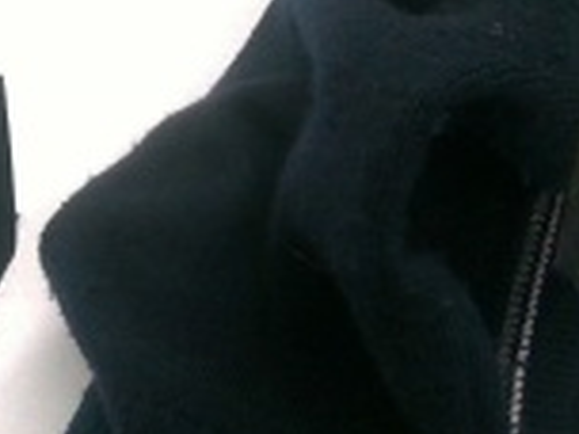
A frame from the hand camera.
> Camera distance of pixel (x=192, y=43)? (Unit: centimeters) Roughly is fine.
I'd say 29 centimeters.
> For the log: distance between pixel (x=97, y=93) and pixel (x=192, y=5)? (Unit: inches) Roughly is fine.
About 2 inches, straight-line.
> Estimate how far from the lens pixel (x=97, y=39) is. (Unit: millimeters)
Depth: 282 millimeters.
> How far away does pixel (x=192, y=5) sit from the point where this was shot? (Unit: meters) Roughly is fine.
About 0.30 meters from the camera.
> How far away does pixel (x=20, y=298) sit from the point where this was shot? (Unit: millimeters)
Pixel (x=20, y=298) sits about 224 millimeters away.
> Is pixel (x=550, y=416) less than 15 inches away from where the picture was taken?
yep
